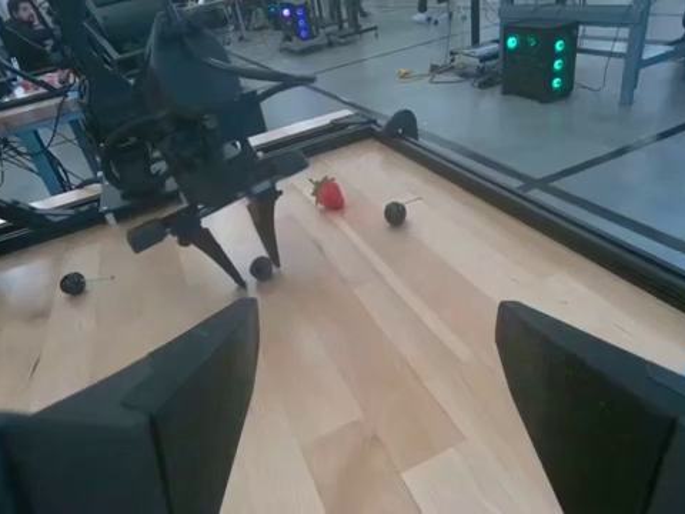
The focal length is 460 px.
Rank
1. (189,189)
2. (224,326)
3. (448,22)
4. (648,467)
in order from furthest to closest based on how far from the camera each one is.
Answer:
(448,22) → (189,189) → (224,326) → (648,467)

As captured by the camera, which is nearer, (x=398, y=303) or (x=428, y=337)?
(x=428, y=337)

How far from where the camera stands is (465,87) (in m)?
3.856

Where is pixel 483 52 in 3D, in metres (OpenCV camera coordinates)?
(1.156, -1.687, 3.827)

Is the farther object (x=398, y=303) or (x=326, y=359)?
(x=398, y=303)

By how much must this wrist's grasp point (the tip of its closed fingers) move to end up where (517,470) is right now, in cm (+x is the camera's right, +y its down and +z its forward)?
(8.7, 9.9, 14.7)

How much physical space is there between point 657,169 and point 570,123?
771 millimetres

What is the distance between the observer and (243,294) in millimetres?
440

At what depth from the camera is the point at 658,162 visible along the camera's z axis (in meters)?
2.328

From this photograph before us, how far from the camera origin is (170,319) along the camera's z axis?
1.393 ft

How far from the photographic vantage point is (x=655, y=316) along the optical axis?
336 millimetres

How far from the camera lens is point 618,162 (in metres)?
2.402

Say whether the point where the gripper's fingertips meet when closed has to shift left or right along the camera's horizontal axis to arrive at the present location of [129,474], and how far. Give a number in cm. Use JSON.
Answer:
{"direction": "left", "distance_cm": 3.5}

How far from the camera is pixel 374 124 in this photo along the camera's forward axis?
0.758m

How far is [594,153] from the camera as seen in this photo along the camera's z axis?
8.262 ft

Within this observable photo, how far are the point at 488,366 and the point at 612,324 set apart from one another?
9.9 centimetres

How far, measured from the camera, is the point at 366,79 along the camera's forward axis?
4.309 metres

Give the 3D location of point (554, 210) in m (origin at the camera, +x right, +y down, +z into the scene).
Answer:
(0.203, -0.045, 0.449)

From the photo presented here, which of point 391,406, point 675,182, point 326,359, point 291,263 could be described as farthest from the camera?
point 675,182

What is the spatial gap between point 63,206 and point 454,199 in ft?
1.788

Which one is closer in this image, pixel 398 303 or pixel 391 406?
pixel 391 406

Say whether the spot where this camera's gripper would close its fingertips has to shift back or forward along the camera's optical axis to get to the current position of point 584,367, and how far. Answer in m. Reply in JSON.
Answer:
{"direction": "back", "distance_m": 0.032}

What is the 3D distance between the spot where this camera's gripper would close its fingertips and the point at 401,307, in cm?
28.2

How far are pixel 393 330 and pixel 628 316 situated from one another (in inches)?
6.76

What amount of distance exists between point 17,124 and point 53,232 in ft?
4.042

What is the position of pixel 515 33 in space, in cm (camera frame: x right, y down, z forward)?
(123.1, -158.7, 329.9)

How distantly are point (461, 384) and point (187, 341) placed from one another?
0.261 m
